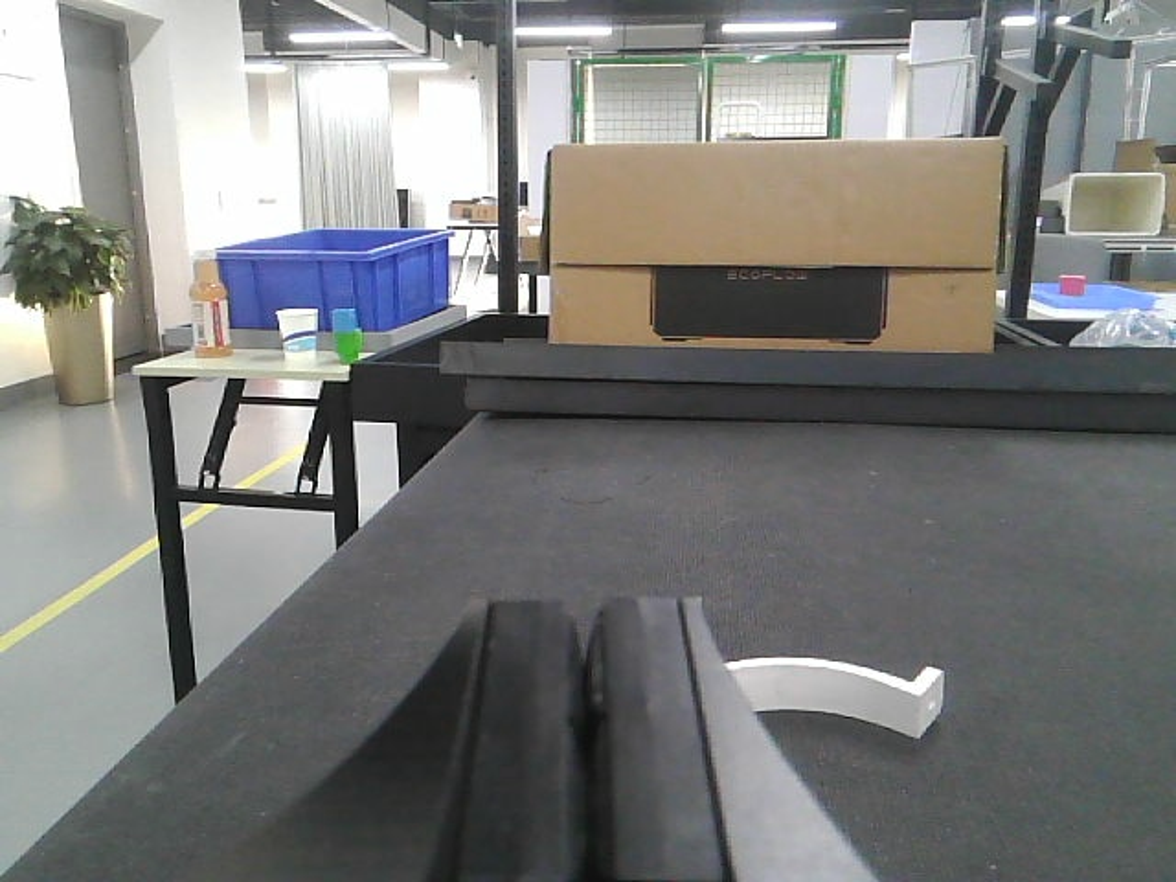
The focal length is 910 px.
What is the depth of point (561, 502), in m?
0.72
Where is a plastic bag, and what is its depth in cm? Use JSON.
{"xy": [1125, 326], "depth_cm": 169.5}
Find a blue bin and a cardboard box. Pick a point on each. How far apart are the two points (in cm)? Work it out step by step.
Blue bin: pixel (390, 274), depth ≈ 164.1 cm
Cardboard box: pixel (664, 228), depth ≈ 94.9 cm
Gap in the image plane ≈ 41.9 cm
Depth gap = 164.1 - 94.9 = 69.2 cm
Distance = √(gap in the image plane² + depth gap²) = √(41.9² + 69.2²) = 80.9 cm
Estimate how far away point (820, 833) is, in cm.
7.3
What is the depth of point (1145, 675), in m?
0.46
